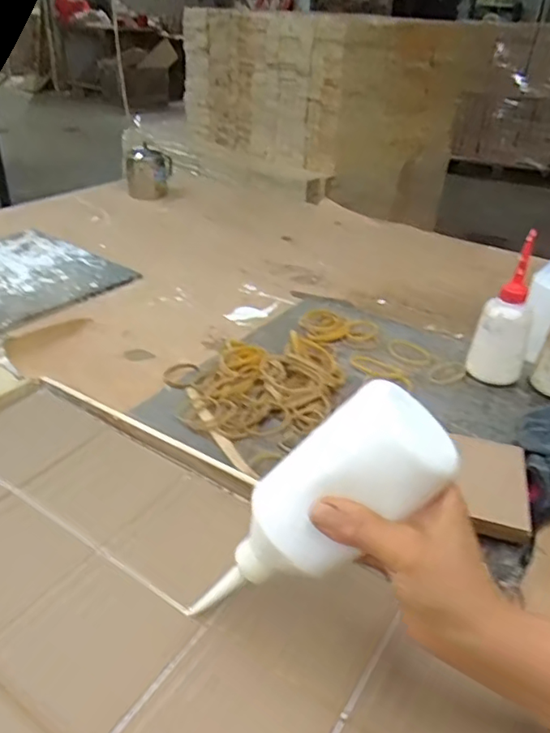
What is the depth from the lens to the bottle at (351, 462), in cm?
34.0
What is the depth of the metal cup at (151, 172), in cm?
128.3
